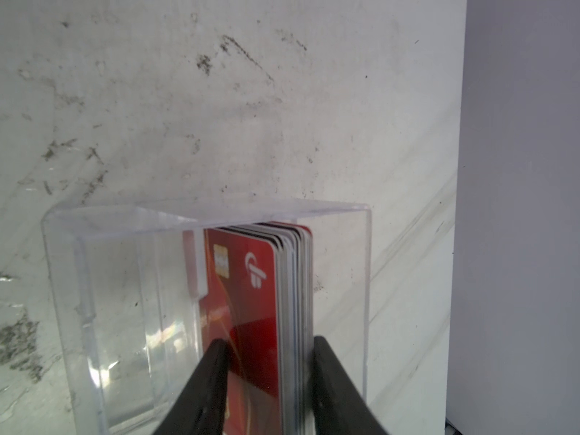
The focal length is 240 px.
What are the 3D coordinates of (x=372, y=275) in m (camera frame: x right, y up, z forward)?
(0.068, -0.045, 0.216)

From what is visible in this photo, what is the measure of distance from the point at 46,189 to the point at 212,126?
76 mm

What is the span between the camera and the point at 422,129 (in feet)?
0.751

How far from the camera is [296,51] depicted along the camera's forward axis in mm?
147

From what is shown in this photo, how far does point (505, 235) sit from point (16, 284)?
0.425 meters

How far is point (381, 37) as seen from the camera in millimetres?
185

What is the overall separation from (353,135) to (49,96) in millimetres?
170

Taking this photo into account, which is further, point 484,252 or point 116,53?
point 484,252

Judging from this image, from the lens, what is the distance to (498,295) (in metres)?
0.331

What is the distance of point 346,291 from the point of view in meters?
0.199

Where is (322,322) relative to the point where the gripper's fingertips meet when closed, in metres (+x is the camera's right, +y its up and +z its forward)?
(0.032, -0.024, 0.092)

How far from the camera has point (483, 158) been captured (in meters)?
0.314

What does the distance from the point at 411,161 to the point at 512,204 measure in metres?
0.166

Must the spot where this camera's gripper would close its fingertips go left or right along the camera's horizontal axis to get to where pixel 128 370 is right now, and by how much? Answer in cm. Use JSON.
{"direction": "left", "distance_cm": 7.0}

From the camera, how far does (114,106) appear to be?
0.323 ft

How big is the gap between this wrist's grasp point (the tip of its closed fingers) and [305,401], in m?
0.021

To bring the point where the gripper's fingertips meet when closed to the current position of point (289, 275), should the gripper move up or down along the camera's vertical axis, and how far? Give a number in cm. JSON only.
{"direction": "up", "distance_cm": 3.3}

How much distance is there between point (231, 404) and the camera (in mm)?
96

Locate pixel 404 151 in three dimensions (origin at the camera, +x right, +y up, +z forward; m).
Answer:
(0.096, 0.053, 0.218)

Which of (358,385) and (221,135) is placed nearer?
(221,135)

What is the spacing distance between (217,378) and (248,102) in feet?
0.398

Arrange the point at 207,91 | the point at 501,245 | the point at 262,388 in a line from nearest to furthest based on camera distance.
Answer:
the point at 262,388, the point at 207,91, the point at 501,245

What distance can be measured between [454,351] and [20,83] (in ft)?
1.667

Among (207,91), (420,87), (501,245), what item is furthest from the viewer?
(501,245)

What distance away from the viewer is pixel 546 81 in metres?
0.266

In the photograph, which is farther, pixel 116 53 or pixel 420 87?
pixel 420 87

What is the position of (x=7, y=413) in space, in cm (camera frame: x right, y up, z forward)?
(-11.7, -7.6, 9.1)
